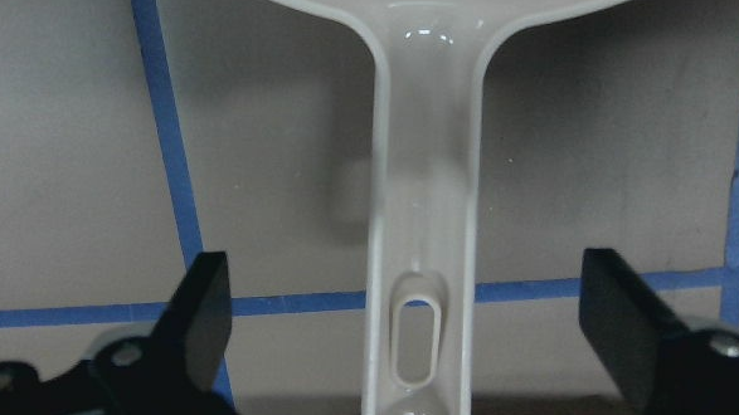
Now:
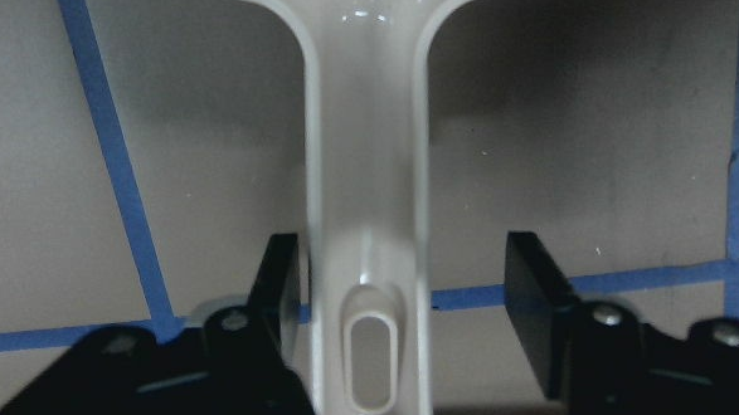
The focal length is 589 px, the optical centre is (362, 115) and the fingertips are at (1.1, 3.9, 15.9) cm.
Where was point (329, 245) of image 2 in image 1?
[383, 236]
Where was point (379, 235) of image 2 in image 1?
[429, 229]
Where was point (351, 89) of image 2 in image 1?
[410, 99]
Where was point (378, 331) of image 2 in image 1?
[423, 314]
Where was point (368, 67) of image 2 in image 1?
[426, 79]
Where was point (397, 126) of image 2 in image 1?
[453, 135]
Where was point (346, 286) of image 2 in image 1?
[397, 272]
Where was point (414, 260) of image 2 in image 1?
[461, 254]
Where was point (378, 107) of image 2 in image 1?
[432, 115]
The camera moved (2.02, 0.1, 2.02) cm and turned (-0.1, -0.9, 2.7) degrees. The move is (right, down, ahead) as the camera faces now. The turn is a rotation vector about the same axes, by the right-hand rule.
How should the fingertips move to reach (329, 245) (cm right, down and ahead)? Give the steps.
Same point in image 1: (383, 236)
Lens distortion: small
Without the rotation = (383, 236) rotated by (0.1, 0.9, -2.7) degrees = (398, 234)
Disparity in x = 398 - 329 = 69 px
Pixels from centre = 398 - 362 = 36 px
Depth = (focal length * move right - pixels from centre * move ahead) / disparity = (589 * 2.02 - 36 * 2.02) / 69 = (1189.78 - 72.72) / 69 = 1117.06 / 69 = 16.2 cm
Right of the camera = (x - centre x) * depth / focal length = (329 - 362) * 16.2 / 589 = -0.9 cm
Down from the camera = (y - centre y) * depth / focal length = (245 - 115) * 16.2 / 589 = 3.6 cm
From the fingertips = (right, down, depth) - fingertips = (-0.9, 3.6, 16.2) - (1.1, 3.9, 15.9) = (-2.0, -0.3, 0.3) cm
Is that point where the fingertips would close? maybe
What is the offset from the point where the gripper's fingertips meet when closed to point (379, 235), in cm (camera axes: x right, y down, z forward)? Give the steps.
Same point in image 1: (429, 229)
Lens distortion: small
Without the rotation = (429, 229) rotated by (0.1, 0.9, -2.7) degrees = (444, 225)
Disparity in x = 444 - 379 = 65 px
Pixels from centre = 444 - 362 = 82 px
Depth = (focal length * move right - pixels from centre * move ahead) / disparity = (589 * 2.02 - 82 * 2.02) / 65 = (1189.78 - 165.64) / 65 = 1024.14 / 65 = 15.8 cm
Right of the camera = (x - centre x) * depth / focal length = (379 - 362) * 15.8 / 589 = 0.5 cm
Down from the camera = (y - centre y) * depth / focal length = (235 - 115) * 15.8 / 589 = 3.2 cm
From the fingertips = (right, down, depth) - fingertips = (0.5, 3.2, 15.8) - (1.1, 3.9, 15.9) = (-0.6, -0.7, -0.1) cm
Is that point where the fingertips would close? yes
